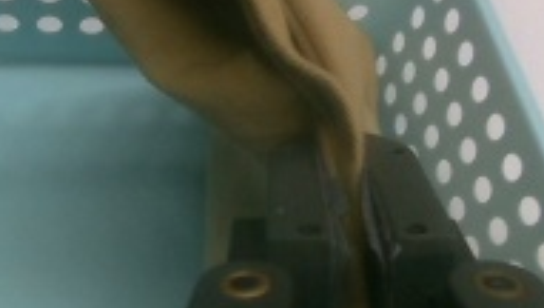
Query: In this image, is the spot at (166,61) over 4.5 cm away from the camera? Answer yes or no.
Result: Yes
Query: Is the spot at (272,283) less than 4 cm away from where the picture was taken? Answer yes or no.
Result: No
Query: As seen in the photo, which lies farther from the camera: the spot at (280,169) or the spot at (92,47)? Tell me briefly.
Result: The spot at (92,47) sits farther back.
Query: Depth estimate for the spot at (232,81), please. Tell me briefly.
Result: 10.5 cm, roughly.
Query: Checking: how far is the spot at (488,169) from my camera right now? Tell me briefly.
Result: 20.5 cm or so.
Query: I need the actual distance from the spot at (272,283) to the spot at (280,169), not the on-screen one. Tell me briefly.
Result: About 2.7 cm apart.
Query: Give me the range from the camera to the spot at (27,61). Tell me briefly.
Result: The camera is 23.9 cm from the spot at (27,61).
